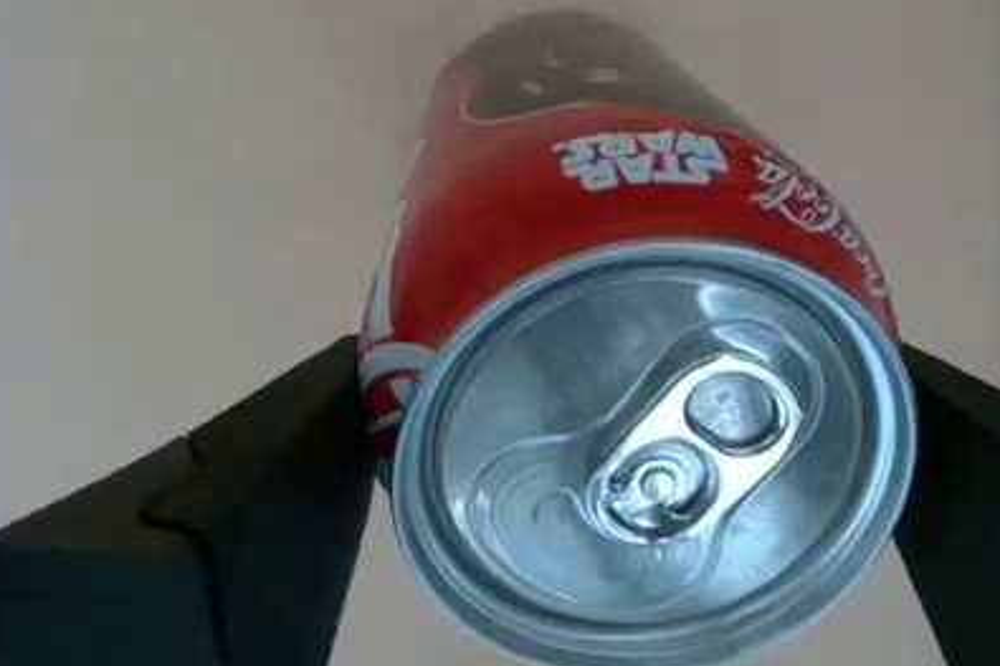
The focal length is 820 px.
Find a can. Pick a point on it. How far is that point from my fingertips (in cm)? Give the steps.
Where the fingertips would meet: at (627, 374), depth ≈ 10.9 cm
Can: at (641, 396), depth ≈ 8.1 cm
Ahead = object depth - fingertip depth = 8.1 - 10.9 = -2.8 cm
Right of the fingertips ≈ -0.1 cm
Down from the fingertips ≈ -0.3 cm
Distance = sqrt(ahead^2 + right^2 + down^2) = sqrt((-2.8)^2 + (-0.1)^2 + (-0.3)^2) = 2.8 cm
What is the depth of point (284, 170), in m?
0.191
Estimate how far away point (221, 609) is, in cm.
6.4
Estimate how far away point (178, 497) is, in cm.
6.4
